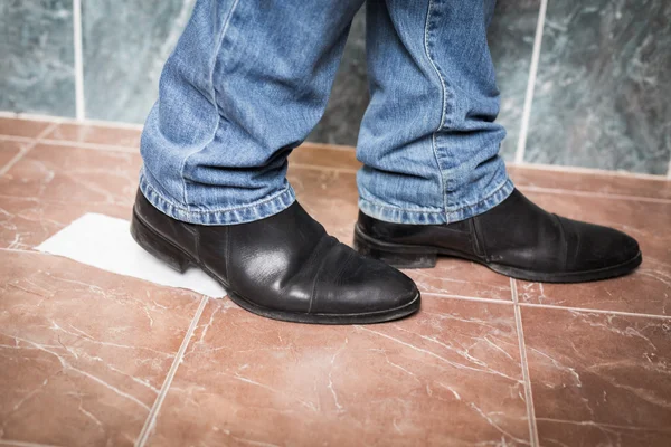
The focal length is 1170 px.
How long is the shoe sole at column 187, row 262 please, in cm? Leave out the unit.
28.8

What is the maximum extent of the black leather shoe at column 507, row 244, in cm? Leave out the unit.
29.7

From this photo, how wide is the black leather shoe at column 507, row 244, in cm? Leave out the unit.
8.9

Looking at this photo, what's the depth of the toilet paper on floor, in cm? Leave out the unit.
122.3

